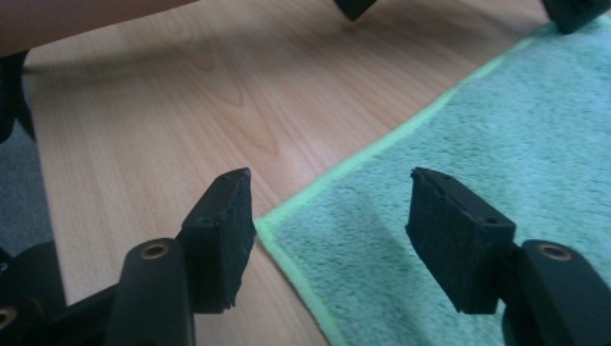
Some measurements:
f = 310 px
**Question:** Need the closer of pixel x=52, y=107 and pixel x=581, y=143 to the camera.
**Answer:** pixel x=581, y=143

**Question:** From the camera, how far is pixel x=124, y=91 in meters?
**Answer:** 0.182

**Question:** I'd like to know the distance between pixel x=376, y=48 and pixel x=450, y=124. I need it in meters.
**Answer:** 0.072

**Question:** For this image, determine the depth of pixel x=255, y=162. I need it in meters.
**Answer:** 0.148

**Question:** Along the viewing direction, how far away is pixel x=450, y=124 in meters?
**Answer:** 0.157

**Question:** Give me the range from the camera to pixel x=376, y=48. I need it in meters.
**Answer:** 0.196

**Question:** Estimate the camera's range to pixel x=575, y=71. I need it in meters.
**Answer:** 0.175

